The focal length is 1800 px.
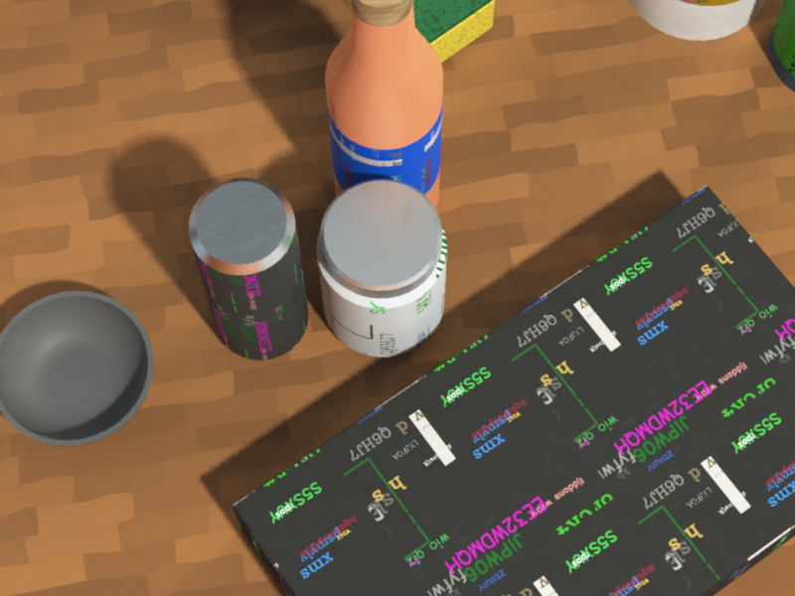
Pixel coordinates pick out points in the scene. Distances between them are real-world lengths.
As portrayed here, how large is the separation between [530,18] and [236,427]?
307 mm

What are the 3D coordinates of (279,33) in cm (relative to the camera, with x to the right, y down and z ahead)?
(-7.1, -15.9, 108.1)

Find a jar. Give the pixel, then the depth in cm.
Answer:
(382,267), 91.6 cm

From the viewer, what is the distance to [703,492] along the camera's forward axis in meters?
0.923

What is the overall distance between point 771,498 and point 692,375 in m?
0.076

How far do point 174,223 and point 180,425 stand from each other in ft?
0.399

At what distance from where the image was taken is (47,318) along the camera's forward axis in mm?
997

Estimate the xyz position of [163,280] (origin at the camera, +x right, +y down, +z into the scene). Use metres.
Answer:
(-0.133, -0.010, 1.023)

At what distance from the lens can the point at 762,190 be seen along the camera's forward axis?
3.415ft

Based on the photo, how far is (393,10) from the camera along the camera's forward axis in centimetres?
82.6

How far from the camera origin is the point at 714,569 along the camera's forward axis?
908 millimetres

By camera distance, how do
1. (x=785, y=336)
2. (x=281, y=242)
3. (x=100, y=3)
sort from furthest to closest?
(x=100, y=3) → (x=785, y=336) → (x=281, y=242)

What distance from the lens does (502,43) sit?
42.41 inches

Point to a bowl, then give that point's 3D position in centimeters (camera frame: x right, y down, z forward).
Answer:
(74,369), at (-17.9, 3.9, 99.9)

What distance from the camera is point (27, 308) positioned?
3.237 ft

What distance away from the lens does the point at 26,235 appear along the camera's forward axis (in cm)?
103.3

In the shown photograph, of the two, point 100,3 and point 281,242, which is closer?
point 281,242

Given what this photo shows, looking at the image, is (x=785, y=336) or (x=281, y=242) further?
(x=785, y=336)

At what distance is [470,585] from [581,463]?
8.6cm
